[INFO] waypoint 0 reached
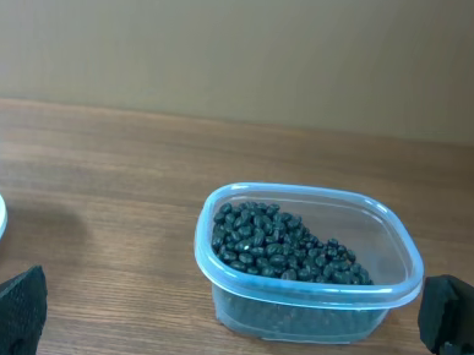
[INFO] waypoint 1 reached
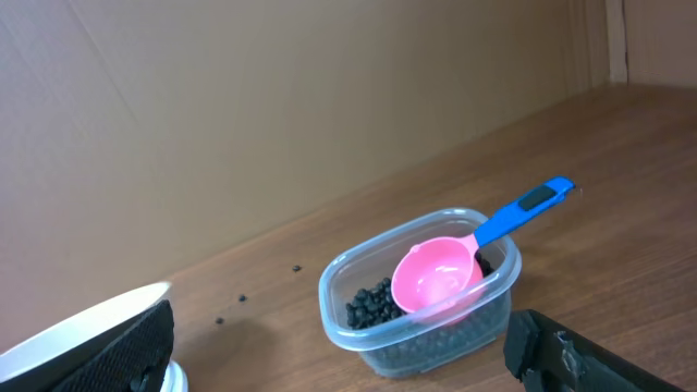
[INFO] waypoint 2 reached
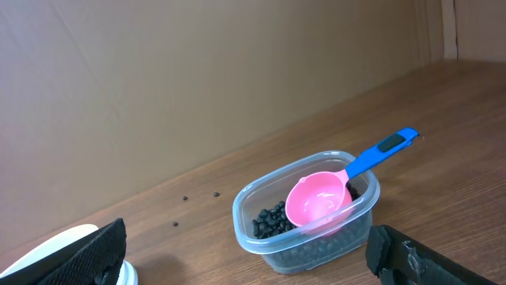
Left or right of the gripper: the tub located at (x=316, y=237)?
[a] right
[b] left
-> [a] right
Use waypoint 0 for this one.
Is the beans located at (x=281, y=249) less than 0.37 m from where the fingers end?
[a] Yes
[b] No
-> [a] Yes
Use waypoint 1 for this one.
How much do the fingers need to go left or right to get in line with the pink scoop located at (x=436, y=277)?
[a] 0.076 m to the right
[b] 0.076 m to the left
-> [a] 0.076 m to the right
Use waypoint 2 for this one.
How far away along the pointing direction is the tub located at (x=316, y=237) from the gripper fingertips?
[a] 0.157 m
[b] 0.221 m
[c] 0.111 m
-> [c] 0.111 m
